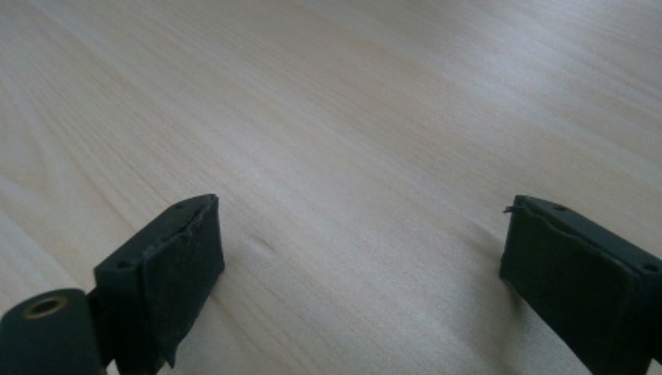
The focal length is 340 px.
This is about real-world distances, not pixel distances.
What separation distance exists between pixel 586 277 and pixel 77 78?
17.9 cm

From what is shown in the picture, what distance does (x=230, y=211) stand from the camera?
111 millimetres

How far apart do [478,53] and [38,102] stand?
0.180 metres

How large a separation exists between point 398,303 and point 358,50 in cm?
10.5

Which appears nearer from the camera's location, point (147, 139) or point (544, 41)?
point (147, 139)

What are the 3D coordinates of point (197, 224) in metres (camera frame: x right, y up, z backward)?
(-0.029, -0.008, -0.074)

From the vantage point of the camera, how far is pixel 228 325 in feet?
0.310

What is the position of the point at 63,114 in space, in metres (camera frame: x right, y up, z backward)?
(-0.103, 0.028, -0.129)

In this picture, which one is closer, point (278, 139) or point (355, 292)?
point (355, 292)

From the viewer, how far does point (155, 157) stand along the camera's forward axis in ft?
0.395

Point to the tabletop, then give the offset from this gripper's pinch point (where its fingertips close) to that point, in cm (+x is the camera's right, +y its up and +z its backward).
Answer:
[352, 116], offset (-0.1, 3.3, -1.7)

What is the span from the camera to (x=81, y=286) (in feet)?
0.324

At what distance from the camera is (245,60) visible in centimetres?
14.3

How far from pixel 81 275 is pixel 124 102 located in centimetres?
6.8

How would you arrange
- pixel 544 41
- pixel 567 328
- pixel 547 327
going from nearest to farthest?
pixel 567 328
pixel 547 327
pixel 544 41

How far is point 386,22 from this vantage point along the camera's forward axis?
155mm

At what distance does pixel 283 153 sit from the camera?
0.397ft

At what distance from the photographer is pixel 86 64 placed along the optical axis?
0.465 feet
